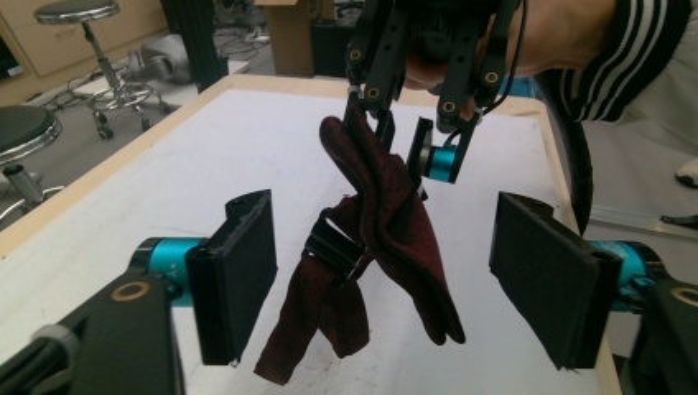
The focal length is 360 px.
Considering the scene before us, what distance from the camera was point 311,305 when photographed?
118 millimetres

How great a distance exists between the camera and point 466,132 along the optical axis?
0.163 m

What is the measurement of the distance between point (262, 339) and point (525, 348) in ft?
0.625

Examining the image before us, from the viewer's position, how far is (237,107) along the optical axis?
1.839ft

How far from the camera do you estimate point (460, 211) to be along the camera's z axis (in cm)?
36.4

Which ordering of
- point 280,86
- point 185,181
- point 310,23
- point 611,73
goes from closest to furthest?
1. point 611,73
2. point 185,181
3. point 280,86
4. point 310,23

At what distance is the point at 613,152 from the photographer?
5.633ft

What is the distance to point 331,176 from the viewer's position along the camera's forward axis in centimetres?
41.6

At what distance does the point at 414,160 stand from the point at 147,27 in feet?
10.968

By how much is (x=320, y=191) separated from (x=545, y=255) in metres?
0.327

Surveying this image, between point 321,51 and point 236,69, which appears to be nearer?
point 321,51

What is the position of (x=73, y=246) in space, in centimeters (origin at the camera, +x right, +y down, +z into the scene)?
(-26.7, 4.7, 34.3)

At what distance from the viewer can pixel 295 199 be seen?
38.6 cm

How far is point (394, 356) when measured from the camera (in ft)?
0.825

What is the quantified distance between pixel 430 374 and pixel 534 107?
451mm

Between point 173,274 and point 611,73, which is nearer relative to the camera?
point 173,274

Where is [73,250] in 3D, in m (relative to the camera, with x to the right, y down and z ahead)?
(-0.263, 0.051, 0.338)

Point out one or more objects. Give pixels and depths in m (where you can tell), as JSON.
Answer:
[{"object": "black clasp", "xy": [338, 247], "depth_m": 0.117}, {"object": "tie", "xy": [387, 223]}]
